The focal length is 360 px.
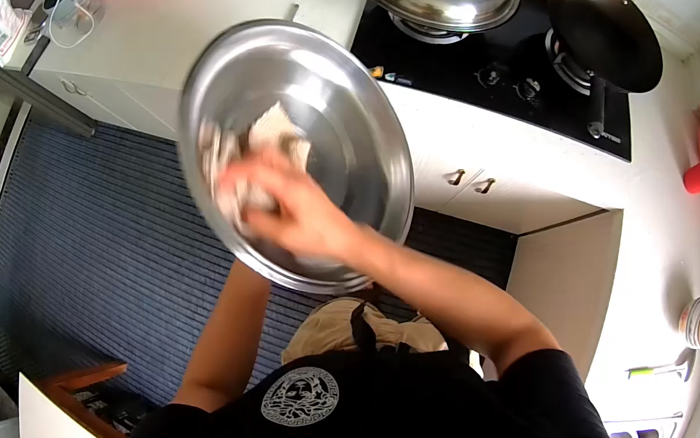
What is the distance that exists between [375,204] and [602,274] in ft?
2.035

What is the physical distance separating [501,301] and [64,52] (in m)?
1.354

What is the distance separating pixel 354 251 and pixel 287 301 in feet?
3.893

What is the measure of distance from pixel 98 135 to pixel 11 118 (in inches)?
38.44

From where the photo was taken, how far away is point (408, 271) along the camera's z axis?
1.115ft

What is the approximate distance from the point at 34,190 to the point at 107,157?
66.5 centimetres

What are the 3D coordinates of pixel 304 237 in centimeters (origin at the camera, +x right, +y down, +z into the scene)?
(-4.0, 1.6, 31.9)

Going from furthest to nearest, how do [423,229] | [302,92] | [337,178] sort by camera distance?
[423,229] → [337,178] → [302,92]

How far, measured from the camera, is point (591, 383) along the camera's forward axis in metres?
0.584

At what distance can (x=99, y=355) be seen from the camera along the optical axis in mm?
1401

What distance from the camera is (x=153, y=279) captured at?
1.471 meters

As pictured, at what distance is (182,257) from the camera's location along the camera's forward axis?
1488 millimetres

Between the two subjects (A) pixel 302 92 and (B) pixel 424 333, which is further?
(B) pixel 424 333

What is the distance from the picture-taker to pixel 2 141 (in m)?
1.550

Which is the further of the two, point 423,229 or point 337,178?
point 423,229

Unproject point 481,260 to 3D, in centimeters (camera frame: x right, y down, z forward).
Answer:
(55.0, 17.8, 142.5)

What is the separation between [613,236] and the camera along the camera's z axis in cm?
65.9

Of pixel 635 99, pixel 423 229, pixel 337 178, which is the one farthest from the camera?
pixel 423 229

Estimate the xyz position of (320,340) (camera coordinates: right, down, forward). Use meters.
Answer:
(-0.041, 0.182, 0.515)

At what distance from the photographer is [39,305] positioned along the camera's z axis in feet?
4.551

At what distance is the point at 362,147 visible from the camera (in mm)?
481

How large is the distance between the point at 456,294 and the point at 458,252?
117.0 centimetres
